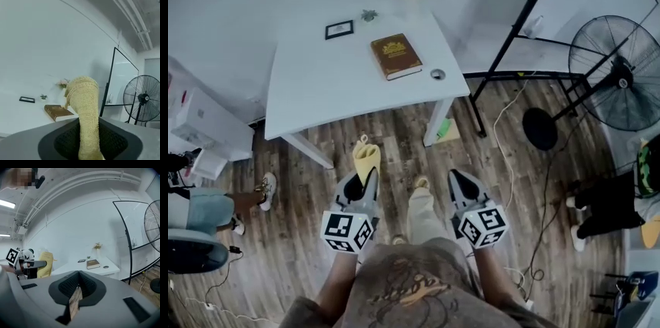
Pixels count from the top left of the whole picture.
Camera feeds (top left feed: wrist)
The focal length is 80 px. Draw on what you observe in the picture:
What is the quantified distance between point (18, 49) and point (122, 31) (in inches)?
92.90

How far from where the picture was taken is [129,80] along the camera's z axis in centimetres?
141.6

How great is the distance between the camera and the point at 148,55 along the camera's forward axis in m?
2.067

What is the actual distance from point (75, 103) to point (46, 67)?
0.894 metres

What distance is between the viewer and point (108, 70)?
1498 millimetres

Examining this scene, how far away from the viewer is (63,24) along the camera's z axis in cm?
93.9

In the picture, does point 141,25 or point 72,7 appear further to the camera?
point 141,25

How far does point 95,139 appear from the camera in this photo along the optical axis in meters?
0.082

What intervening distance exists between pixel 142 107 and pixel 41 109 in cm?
151.9

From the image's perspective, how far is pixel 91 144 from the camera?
80 mm

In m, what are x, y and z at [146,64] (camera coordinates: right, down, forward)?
(2.295, -0.533, 2.103)

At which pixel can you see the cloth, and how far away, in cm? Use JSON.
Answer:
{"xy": [85, 115], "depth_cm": 8.5}

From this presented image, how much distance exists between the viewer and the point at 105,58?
143.0 centimetres

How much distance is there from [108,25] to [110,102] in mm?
1642

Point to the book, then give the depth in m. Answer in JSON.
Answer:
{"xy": [57, 113], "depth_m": 0.559}

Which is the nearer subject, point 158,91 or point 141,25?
point 158,91

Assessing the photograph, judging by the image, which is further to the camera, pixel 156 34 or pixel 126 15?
pixel 156 34

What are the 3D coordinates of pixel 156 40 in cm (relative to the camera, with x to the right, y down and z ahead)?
(278.4, -146.8, 185.0)

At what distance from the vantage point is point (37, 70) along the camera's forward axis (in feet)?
2.740
